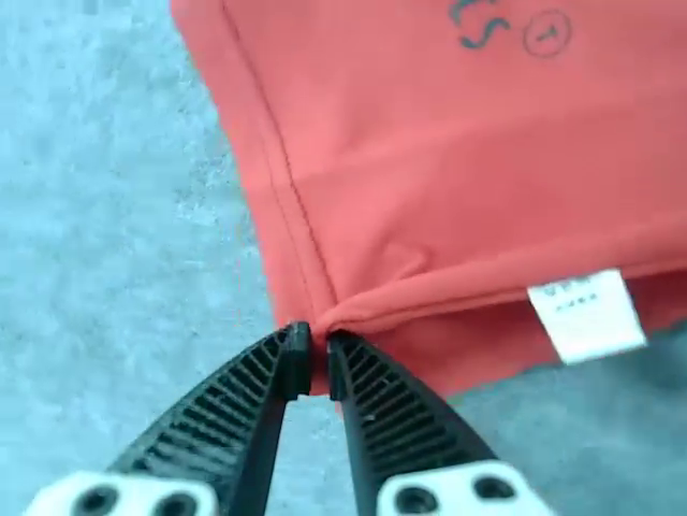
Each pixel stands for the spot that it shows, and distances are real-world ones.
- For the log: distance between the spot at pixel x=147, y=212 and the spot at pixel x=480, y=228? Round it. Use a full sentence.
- In the real scene, the spot at pixel x=147, y=212 and the spot at pixel x=480, y=228 are separated by 13 centimeters, point to point.
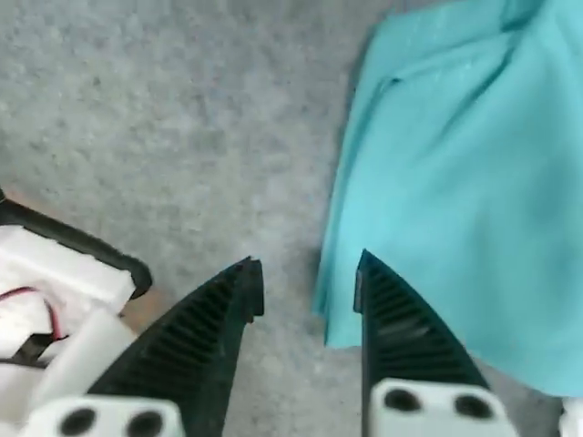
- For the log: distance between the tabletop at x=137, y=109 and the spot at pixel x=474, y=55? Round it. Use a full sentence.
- In the real scene, the tabletop at x=137, y=109 and the spot at pixel x=474, y=55 are separated by 10 centimeters, point to point.
